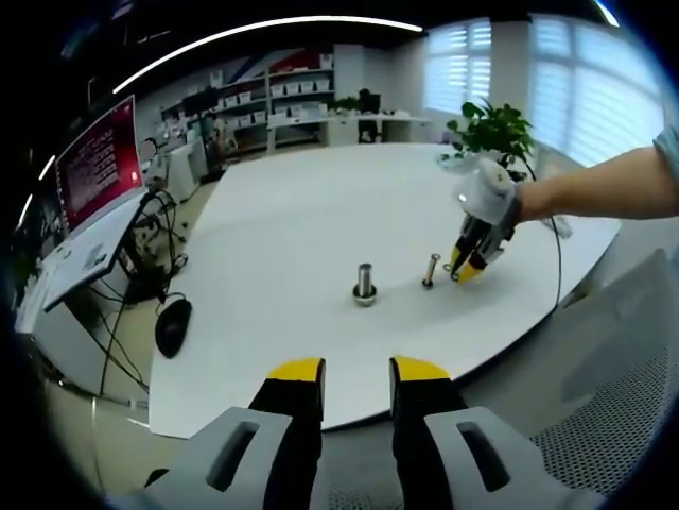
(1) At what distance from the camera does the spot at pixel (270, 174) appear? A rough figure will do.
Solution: That's 0.83 m.
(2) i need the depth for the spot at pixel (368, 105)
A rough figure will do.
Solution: 3.34 m or so.
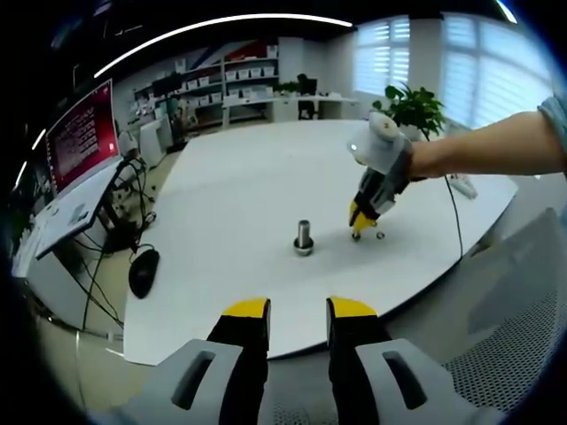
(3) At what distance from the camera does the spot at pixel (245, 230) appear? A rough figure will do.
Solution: That's 0.39 m.
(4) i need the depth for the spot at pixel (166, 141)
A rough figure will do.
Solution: 3.15 m or so.
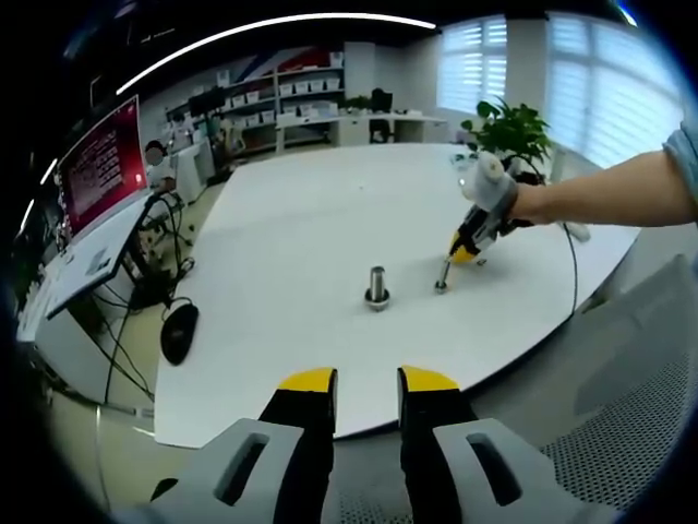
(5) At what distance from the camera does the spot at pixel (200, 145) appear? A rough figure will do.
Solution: That's 2.87 m.
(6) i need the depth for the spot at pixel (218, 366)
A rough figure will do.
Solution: 0.26 m or so.
